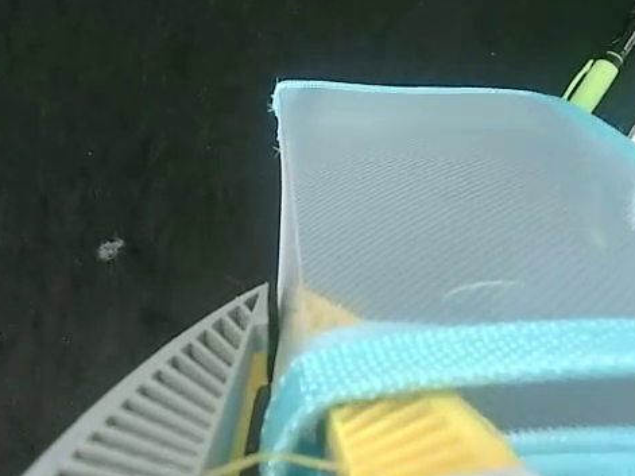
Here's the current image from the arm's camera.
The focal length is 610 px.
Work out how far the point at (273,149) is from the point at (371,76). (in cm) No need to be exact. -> Best guess: 7 cm.
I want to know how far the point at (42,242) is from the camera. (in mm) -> It's 316 mm away.
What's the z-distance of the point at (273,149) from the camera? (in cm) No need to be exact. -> 33 cm or so.
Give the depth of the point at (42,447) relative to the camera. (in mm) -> Depth: 299 mm.
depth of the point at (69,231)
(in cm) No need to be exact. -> Close to 32 cm.
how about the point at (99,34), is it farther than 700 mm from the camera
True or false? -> false
